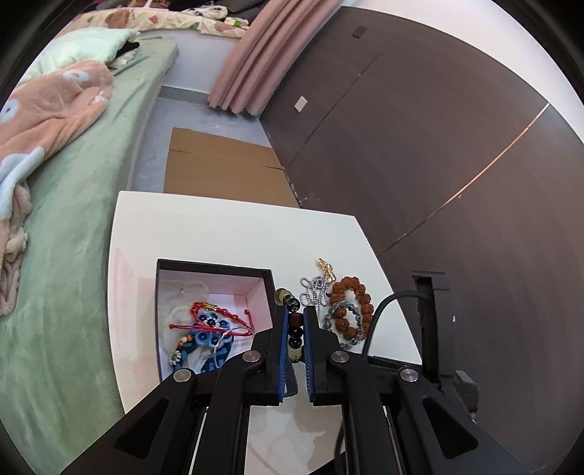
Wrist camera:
the black box seen at (216, 268) / pixel (340, 194) distance	0.865m
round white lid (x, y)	Not in view
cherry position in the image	Can't see any cherry
dark wardrobe pixel	(438, 147)
direct distance pixel (485, 255)–pixel (439, 323)	0.594m
estimated depth of pixel (302, 175)	1.160m
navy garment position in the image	Navy garment not visible
